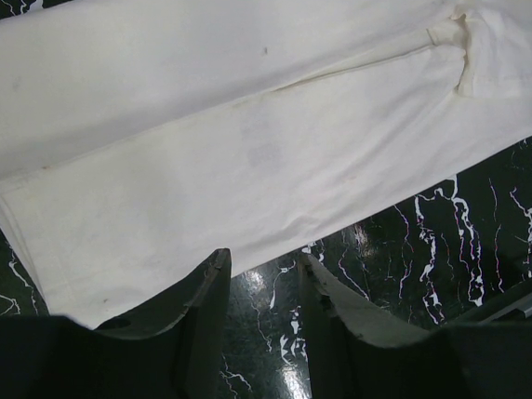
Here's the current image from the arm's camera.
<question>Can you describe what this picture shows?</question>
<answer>A white cloth lies partly folded on a dark, marble-patterned surface, with the dark fingers of a gripper at the bottom of the view.</answer>
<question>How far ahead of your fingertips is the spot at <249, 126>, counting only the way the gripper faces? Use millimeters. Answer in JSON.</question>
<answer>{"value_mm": 167}</answer>
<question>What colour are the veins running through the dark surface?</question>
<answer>The veins are white.</answer>
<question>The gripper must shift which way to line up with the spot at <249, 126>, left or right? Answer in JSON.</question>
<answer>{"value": "left"}</answer>
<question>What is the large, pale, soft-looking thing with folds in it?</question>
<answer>It is a piece of cloth.</answer>
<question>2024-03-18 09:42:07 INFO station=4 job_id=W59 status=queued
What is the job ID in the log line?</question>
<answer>The job ID is W59.</answer>
